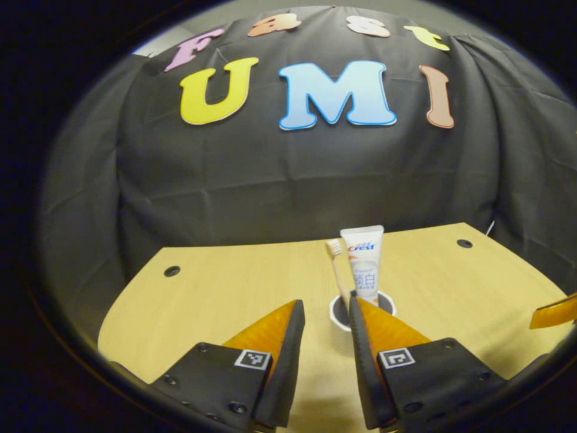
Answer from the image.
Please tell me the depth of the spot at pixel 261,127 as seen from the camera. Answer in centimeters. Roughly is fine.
approx. 62 cm
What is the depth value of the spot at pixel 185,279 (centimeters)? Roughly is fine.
approx. 45 cm
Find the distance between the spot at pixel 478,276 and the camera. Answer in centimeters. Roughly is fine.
approx. 26 cm
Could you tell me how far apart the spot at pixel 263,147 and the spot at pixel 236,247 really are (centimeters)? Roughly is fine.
approx. 40 cm
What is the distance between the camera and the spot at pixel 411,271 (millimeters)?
approx. 362 mm
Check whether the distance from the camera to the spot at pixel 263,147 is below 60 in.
yes
